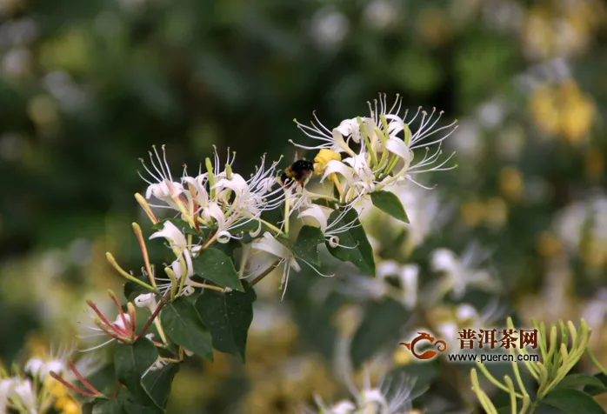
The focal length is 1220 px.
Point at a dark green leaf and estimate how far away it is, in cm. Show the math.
Pixel: (228, 317)
Edge pixels: (223, 293), (243, 361)
Size in the image = √((243 - 223)² + (361 - 293)²) = 71 px
Physical size ≈ 3.1 cm
Distance = focal length · physical size / size in the image = 1220 · 3.1 / 71 = 53.3 cm
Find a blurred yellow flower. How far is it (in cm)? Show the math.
Pixel: (563, 110)
Edge pixels: (532, 94), (590, 126)
Size in the image = √((590 - 532)² + (126 - 94)²) = 66 px
Physical size ≈ 5.8 cm
Distance = focal length · physical size / size in the image = 1220 · 5.8 / 66 = 107.2 cm
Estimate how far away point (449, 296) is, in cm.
72.8
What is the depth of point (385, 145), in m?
0.526
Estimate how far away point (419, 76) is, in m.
1.372
